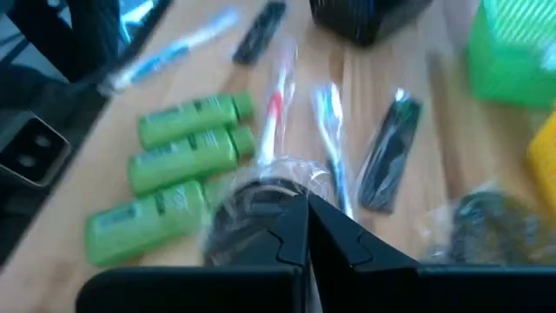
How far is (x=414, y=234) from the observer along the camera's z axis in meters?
0.206

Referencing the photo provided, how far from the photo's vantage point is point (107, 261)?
18.0cm

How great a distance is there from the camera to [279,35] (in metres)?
0.332

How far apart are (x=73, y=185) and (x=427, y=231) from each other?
0.914ft

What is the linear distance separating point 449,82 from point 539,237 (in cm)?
16.3

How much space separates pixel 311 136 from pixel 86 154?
7.75 inches

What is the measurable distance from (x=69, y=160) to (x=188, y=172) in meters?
0.115

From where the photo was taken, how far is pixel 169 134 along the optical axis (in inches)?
8.87

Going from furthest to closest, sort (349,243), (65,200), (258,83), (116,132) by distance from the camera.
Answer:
1. (258,83)
2. (116,132)
3. (65,200)
4. (349,243)

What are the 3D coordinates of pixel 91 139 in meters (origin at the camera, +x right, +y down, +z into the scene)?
(-0.172, -0.016, 0.251)

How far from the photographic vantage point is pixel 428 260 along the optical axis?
0.637 feet

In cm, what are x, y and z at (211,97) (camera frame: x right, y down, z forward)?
(-6.3, -5.2, 24.7)

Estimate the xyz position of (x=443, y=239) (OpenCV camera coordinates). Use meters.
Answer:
(0.116, 0.059, 0.203)

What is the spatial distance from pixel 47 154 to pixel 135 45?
167 millimetres

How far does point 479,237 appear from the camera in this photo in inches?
7.76

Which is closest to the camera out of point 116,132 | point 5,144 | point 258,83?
point 5,144

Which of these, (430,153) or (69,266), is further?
(430,153)

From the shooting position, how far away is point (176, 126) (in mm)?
227

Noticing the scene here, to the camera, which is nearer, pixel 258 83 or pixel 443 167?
pixel 443 167

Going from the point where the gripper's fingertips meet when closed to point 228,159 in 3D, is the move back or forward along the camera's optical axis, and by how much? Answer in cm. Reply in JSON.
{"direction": "forward", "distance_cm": 11.2}

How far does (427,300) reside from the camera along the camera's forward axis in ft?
0.117

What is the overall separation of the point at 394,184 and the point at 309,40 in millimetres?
196

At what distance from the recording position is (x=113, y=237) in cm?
17.8

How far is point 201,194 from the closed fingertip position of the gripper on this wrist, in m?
0.115

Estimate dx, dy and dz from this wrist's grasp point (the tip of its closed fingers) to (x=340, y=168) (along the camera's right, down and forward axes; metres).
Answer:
(0.036, -0.010, 0.123)

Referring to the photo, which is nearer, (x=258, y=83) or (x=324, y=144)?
(x=324, y=144)

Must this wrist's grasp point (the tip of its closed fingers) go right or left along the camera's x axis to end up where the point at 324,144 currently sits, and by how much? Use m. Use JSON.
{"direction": "right", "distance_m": 0.025}
